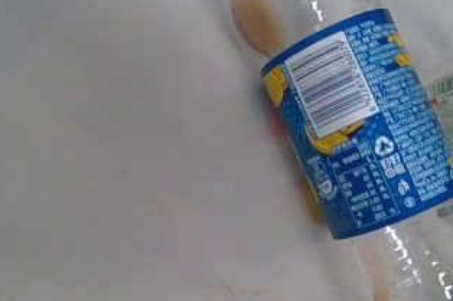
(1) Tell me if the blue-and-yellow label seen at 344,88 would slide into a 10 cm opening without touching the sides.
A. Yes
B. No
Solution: A
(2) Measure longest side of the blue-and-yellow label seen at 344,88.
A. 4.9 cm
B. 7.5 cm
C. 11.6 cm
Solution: B
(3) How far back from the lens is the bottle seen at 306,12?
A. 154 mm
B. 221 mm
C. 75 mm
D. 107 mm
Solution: B
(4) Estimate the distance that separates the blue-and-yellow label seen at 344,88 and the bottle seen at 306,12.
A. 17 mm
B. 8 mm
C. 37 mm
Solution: C
